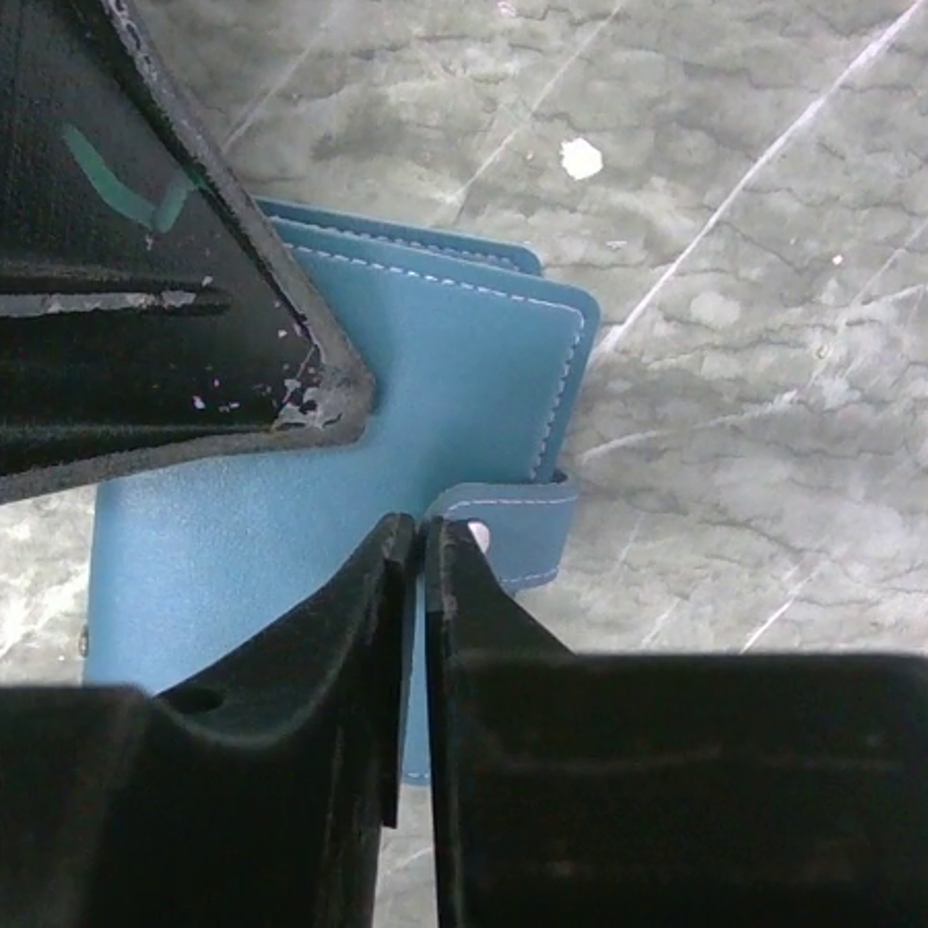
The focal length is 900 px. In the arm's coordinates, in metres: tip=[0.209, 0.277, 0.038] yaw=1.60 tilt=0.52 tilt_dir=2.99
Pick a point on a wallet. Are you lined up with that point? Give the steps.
Wallet: pixel (225, 531)
Going straight down, the gripper lands at: (418, 506)
Error right in the image ≈ -0.035 m
Error up in the image ≈ -0.004 m
Image right, in the arm's axes = (cos(yaw), sin(yaw)) = (cos(1.60), sin(1.60)) = (-0.029, 1.000)
Image up, in the arm's axes = (-sin(yaw), cos(yaw)) = (-1.000, -0.029)
Move = error right × image right + error up × image up = -0.035 × (-0.029, 1.000) + (-0.004) × (-1.000, -0.029) = (0.005, -0.035) m
New position = tip + move = (0.209, 0.277) + (0.005, -0.035) = (0.214, 0.242) m
Distance to move = √(0.005² + (-0.035)²) = 0.035 m
Lined up (within 0.02 m)? 0.035 ≥ 0.02, so no
